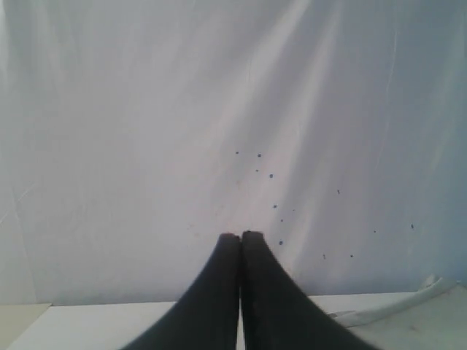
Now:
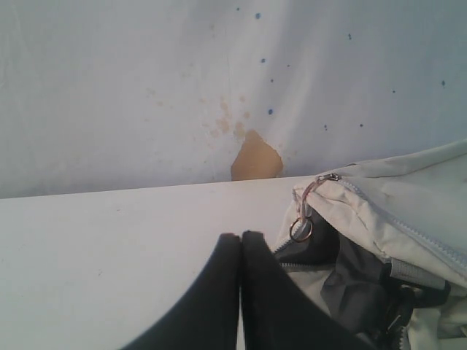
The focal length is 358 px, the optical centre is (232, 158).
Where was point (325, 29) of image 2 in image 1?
[320, 188]
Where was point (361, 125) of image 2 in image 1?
[351, 256]
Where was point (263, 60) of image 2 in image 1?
[275, 207]
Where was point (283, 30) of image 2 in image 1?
[290, 188]
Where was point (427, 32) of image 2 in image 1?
[396, 192]
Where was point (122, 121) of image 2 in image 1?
[169, 247]
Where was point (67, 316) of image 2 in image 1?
out of view
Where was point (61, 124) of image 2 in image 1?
[123, 248]
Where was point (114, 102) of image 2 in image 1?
[164, 233]
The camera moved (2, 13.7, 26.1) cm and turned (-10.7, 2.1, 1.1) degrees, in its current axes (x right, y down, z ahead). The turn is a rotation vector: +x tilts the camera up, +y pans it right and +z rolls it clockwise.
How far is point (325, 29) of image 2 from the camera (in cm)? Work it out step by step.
Same point in image 1: (320, 188)
Lens distortion: small
Without the rotation = (320, 188) rotated by (10.7, -2.1, -1.1) degrees = (306, 119)
Parallax in y = 119 − 29 = 90 px
Pixels from centre = 119 − 158 = -39 px
Depth = (focal length × move down − pixels from centre × move ahead) ÷ parallax = (358 × 13.7 − (-39) × 26.1) ÷ 90 = (4904.6 − (-1017.9)) ÷ 90 = 5922.5 ÷ 90 = 65.8 cm
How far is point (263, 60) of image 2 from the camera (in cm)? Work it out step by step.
Same point in image 1: (275, 207)
Lens distortion: small
Without the rotation = (275, 207) rotated by (10.7, -2.1, -1.1) degrees = (262, 139)
Parallax in y = 139 − 60 = 79 px
Pixels from centre = 139 − 158 = -19 px
Depth = (focal length × move down − pixels from centre × move ahead) ÷ parallax = (358 × 13.7 − (-19) × 26.1) ÷ 79 = (4904.6 − (-495.9)) ÷ 79 = 5400.5 ÷ 79 = 68.4 cm
